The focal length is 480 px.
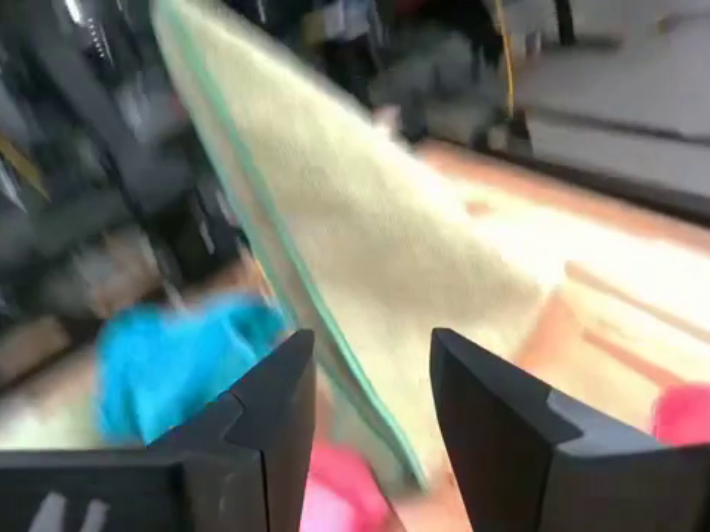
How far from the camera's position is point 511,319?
0.358 metres

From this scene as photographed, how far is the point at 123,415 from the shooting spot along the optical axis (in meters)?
0.419

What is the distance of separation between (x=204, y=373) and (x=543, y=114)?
8.027 feet

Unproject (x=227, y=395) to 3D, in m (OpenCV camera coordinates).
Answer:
(-0.019, 0.020, 0.071)

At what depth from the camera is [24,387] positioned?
0.582m

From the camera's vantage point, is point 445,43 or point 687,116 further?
point 445,43

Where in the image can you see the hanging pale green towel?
(339, 251)

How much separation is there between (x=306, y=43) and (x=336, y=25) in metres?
0.193

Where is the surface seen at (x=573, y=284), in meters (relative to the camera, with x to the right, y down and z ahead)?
(0.177, 0.015, 0.396)

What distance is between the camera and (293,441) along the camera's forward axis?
0.075 m

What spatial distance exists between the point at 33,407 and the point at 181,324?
0.253m

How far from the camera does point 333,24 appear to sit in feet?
8.881

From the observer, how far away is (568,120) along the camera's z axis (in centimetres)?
230.4

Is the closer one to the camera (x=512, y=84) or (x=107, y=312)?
(x=107, y=312)

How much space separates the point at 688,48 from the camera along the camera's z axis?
7.915 feet

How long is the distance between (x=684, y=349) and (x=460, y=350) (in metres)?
0.304

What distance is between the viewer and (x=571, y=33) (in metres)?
3.110
